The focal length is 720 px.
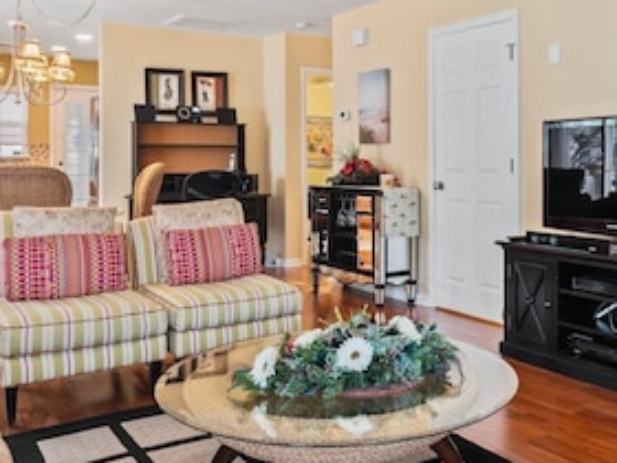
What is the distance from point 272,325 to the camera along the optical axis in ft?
13.0

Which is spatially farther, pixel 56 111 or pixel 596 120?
pixel 56 111

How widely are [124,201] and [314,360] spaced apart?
5.32 metres

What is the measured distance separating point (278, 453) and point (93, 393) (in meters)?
2.06

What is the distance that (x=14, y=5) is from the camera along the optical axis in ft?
20.5

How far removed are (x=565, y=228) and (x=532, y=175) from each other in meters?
0.70

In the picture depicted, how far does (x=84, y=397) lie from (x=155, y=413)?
1.65 ft

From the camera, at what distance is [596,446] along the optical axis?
2.89m

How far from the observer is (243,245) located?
167 inches

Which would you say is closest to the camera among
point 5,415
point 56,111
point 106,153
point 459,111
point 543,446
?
point 543,446

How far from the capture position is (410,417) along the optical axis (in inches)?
85.0

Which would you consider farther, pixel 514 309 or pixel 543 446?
pixel 514 309

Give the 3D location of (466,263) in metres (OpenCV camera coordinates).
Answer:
(1.16, 0.23, 5.19)

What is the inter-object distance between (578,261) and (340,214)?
2.50m

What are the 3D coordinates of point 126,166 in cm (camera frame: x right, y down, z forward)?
(-177, -67, 742)

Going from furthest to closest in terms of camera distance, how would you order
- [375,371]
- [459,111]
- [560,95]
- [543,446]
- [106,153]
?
[106,153] > [459,111] > [560,95] > [543,446] > [375,371]

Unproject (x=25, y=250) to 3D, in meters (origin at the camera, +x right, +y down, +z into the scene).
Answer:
(-1.36, 0.07, 3.77)

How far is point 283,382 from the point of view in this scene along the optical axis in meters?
2.39

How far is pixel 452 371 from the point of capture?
8.42ft

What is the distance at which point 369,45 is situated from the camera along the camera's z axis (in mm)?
6039

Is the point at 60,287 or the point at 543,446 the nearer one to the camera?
the point at 543,446

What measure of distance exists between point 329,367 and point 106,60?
18.3 ft

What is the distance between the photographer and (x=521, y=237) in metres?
4.23
